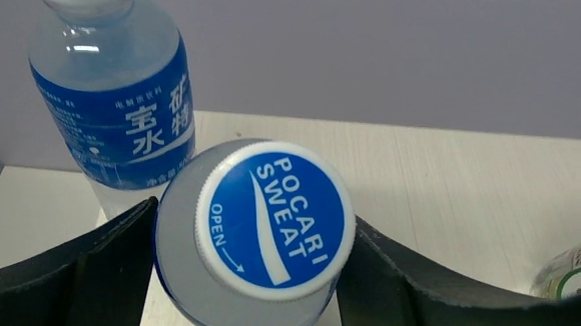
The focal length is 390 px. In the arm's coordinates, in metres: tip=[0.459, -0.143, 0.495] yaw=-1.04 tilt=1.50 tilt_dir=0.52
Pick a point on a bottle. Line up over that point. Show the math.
Bottle: at (107, 57)
Going straight down, the gripper lands at: (228, 309)
Error right in the image ~ -0.052 m
Error up in the image ~ 0.040 m
Image right, in the arm's axes = (cos(yaw), sin(yaw)) = (cos(-1.04), sin(-1.04)) = (0.506, -0.862)
Image up, in the arm's axes = (-sin(yaw), cos(yaw)) = (0.862, 0.506)
Move = error right * image right + error up * image up = -0.052 * (0.506, -0.862) + 0.040 * (0.862, 0.506) = (0.008, 0.065) m
Target = tip + move = (0.459, -0.143) + (0.008, 0.065) = (0.467, -0.078) m
Distance to move = sqrt(0.008**2 + 0.065**2) = 0.065 m
Already lined up (within 0.02 m)? 0.065 >= 0.02, so no
